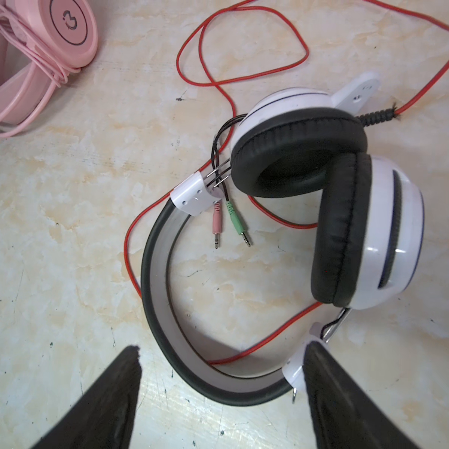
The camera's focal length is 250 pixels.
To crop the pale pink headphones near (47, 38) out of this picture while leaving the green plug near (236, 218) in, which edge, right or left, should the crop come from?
left
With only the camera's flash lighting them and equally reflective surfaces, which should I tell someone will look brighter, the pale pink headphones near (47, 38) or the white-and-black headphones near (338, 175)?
the white-and-black headphones
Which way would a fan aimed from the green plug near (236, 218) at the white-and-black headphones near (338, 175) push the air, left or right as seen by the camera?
right
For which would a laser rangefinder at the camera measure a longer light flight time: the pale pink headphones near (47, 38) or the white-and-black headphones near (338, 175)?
the pale pink headphones
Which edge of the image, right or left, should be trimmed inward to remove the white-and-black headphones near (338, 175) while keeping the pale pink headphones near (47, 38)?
right
